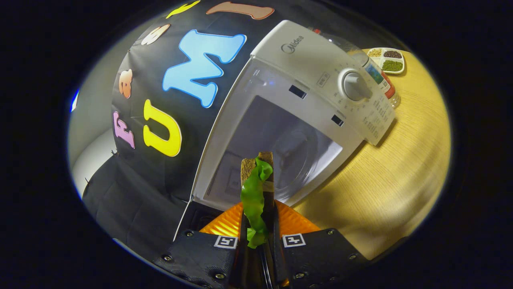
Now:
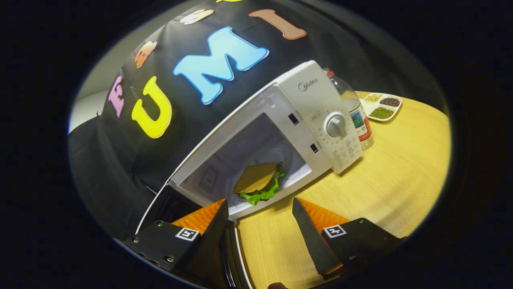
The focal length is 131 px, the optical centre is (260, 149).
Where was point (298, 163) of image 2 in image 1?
[324, 142]
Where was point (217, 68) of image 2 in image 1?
[202, 69]
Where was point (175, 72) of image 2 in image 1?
[165, 88]
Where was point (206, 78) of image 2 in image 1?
[197, 83]
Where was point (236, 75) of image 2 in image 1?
[224, 68]
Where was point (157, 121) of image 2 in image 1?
[169, 139]
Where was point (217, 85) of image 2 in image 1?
[211, 85]
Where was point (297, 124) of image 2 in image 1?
[304, 96]
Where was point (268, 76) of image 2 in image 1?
hidden
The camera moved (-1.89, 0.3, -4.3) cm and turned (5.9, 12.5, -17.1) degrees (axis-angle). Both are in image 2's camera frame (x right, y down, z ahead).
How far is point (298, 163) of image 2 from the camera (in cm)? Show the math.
Same point in image 1: (324, 142)
Lens distortion: too large to triangulate
Depth by eye ≈ 29.0 cm
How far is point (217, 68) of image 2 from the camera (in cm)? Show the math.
Same point in image 1: (202, 69)
Lens distortion: too large to triangulate
Depth by eye ≈ 40.5 cm
